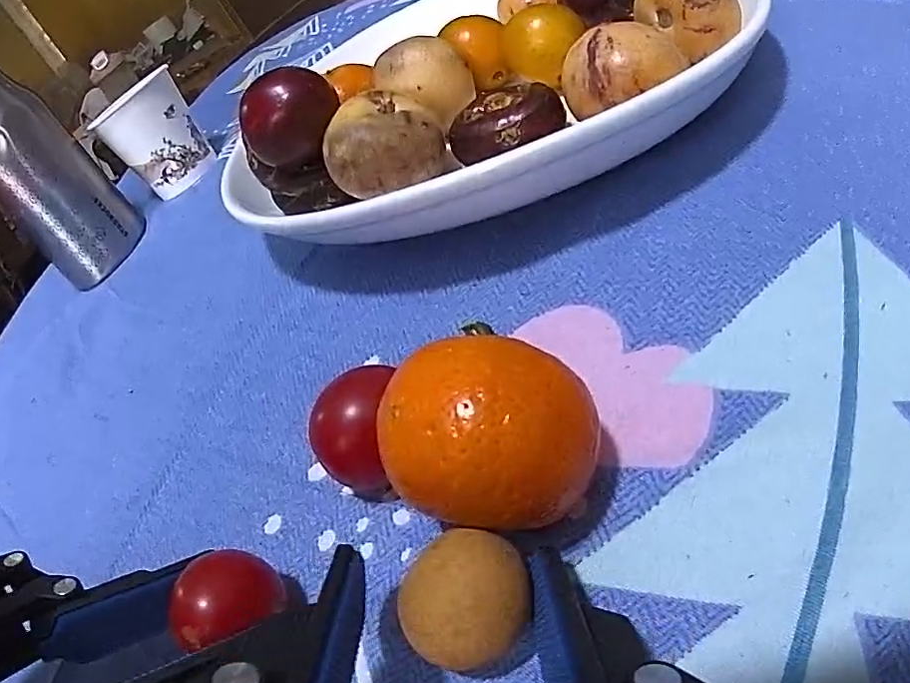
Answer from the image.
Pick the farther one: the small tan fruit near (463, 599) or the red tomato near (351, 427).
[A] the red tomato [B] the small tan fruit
[A] the red tomato
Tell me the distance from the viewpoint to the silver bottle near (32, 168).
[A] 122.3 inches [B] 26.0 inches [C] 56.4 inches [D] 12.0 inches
[D] 12.0 inches
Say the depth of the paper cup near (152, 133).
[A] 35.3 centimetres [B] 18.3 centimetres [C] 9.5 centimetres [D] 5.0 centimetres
[A] 35.3 centimetres
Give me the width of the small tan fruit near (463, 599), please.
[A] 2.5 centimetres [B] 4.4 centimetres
[A] 2.5 centimetres
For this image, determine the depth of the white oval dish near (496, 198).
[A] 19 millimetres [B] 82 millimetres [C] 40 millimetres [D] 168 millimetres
[D] 168 millimetres
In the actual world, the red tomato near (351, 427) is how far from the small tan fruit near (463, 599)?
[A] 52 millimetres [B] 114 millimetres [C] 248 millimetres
[A] 52 millimetres
